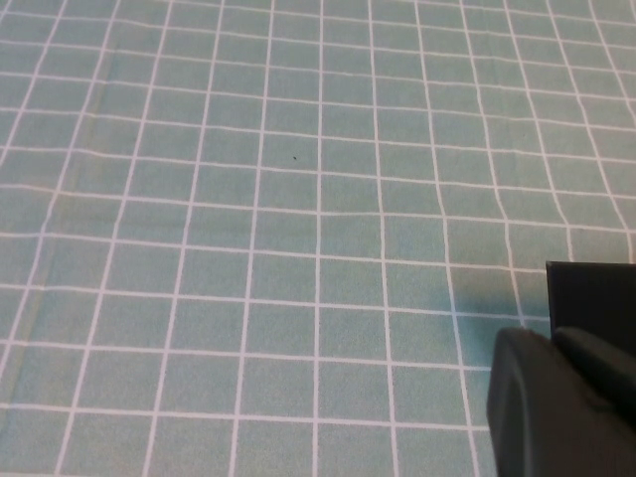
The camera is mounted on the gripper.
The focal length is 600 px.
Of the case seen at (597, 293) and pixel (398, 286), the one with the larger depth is pixel (398, 286).
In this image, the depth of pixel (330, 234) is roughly 17.7 inches.
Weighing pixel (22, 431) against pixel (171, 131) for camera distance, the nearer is pixel (22, 431).
